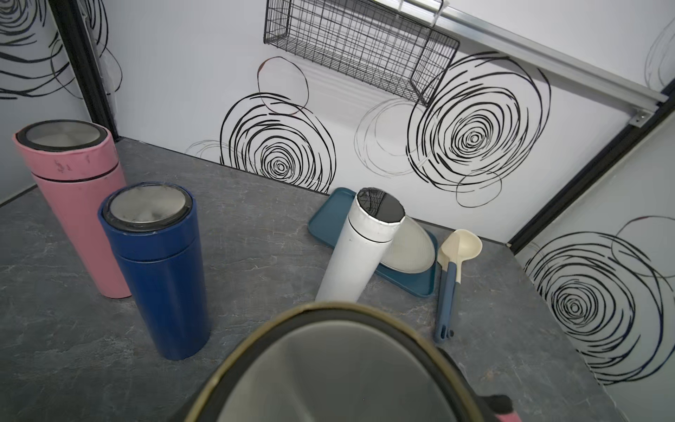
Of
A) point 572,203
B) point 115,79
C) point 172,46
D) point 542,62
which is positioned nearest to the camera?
point 542,62

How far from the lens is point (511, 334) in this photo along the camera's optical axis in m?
0.487

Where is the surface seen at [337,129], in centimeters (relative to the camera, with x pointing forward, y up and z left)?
(60.0, 20.0, -0.6)

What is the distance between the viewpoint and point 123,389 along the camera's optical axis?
0.273 m

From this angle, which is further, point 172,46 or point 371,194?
point 172,46

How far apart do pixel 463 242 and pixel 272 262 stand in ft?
1.580

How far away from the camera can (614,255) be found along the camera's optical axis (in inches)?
20.88

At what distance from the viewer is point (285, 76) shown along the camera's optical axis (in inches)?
21.23

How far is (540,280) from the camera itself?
67.2 centimetres

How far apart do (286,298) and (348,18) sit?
0.506m

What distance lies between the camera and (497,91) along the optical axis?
520mm

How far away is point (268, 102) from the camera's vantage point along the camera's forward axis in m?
0.573

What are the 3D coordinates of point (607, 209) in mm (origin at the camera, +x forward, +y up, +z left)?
(559, 10, -648)

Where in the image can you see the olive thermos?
(339, 365)

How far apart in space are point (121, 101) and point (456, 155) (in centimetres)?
85.5

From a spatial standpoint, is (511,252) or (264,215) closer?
(264,215)

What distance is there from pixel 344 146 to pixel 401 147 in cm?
14.8

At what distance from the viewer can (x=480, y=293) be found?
0.547 meters
